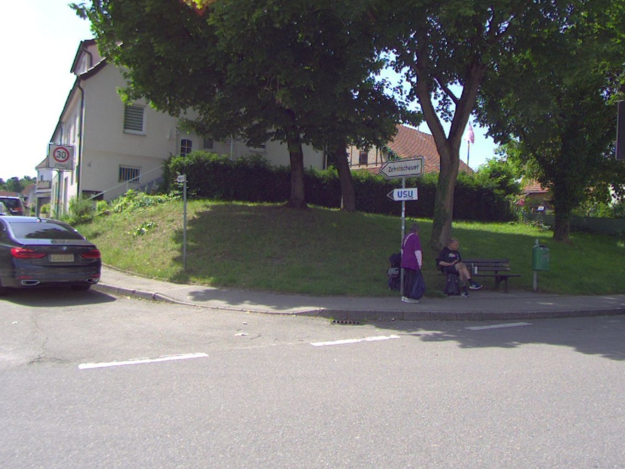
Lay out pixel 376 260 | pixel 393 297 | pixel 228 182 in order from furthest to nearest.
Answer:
pixel 228 182, pixel 376 260, pixel 393 297

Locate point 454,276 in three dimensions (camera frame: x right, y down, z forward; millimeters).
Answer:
(3206, 914, 11695)

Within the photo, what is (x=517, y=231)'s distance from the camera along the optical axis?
68.7 ft

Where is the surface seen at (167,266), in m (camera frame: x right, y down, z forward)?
(-3.63, 0.77, 12.79)

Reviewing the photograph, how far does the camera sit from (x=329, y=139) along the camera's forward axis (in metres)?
18.5

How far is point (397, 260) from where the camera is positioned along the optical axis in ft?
34.5

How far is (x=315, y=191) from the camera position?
75.8 feet

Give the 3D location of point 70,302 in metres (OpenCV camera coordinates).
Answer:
(-4.46, 1.21, 9.38)

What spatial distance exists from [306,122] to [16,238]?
10.8 meters

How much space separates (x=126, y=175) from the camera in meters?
21.2

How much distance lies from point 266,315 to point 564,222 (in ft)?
50.8

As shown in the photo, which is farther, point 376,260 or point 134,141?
point 134,141

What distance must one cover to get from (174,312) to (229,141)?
16.1 metres

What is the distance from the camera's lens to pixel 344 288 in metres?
11.1

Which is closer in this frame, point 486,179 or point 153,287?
point 153,287

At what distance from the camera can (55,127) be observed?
109 ft

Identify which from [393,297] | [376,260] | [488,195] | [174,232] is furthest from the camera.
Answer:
[488,195]

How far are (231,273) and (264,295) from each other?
5.46 feet

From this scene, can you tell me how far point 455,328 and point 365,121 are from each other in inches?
368

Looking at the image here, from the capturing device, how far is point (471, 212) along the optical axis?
26.6 meters

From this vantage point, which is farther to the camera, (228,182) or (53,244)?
(228,182)

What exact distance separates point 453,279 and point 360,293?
2376mm

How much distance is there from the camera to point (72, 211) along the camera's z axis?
755 inches
